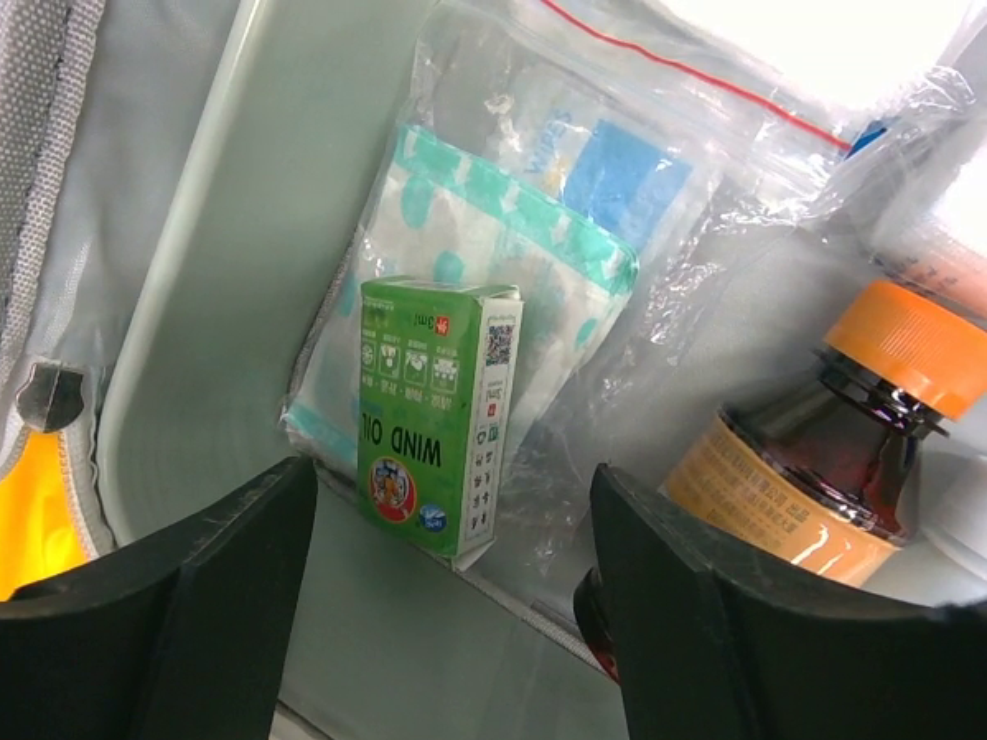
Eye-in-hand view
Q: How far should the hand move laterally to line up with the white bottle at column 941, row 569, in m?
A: right 0.100
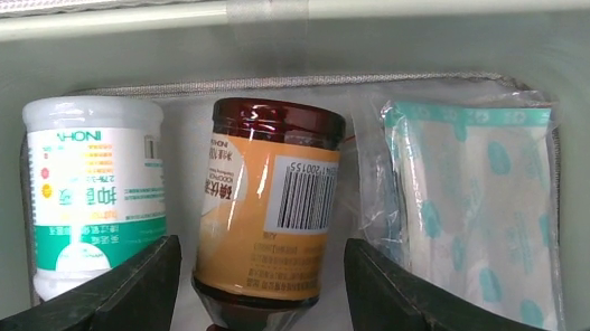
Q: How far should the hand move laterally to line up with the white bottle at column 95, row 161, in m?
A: left 0.050
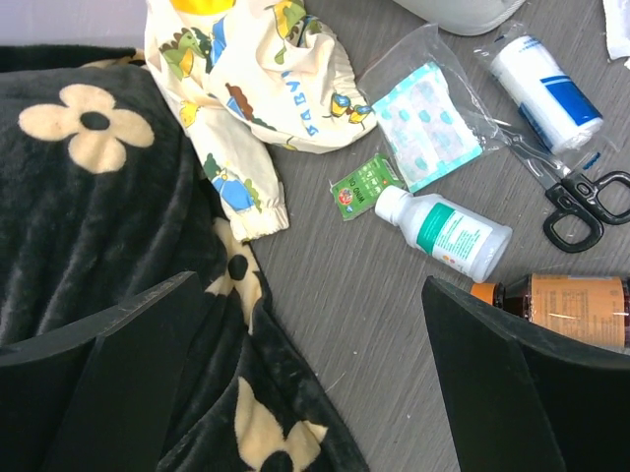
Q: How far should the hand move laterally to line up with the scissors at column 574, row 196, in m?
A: right 0.182
